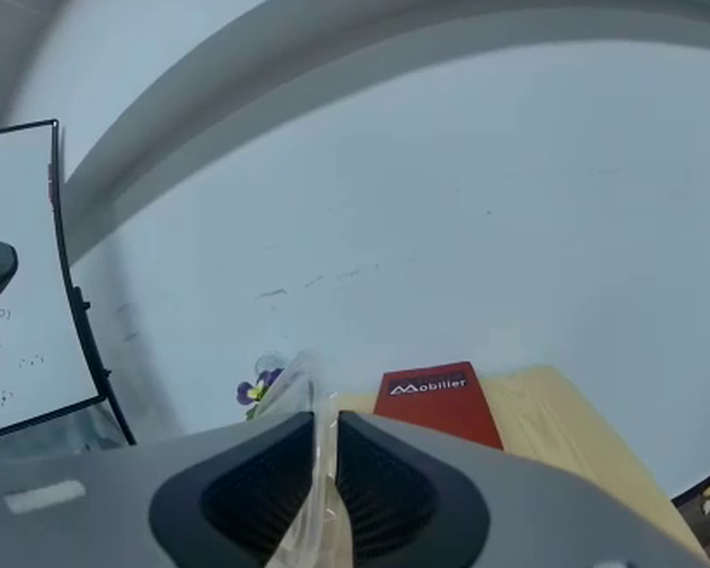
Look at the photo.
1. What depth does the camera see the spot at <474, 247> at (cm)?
44.7 centimeters
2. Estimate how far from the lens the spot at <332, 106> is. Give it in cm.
45.6 centimeters
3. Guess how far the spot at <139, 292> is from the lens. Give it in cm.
63.8 centimeters
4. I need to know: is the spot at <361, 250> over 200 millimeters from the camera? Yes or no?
Yes
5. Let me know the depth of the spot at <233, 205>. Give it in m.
0.531 meters
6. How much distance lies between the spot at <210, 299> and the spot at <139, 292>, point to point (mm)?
304 millimeters
